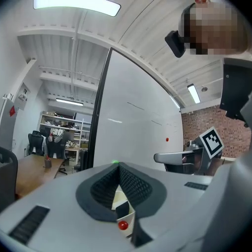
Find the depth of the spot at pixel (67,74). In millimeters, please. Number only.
1825
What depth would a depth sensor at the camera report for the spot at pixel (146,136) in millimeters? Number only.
426
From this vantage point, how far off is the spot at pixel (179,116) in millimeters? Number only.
1054
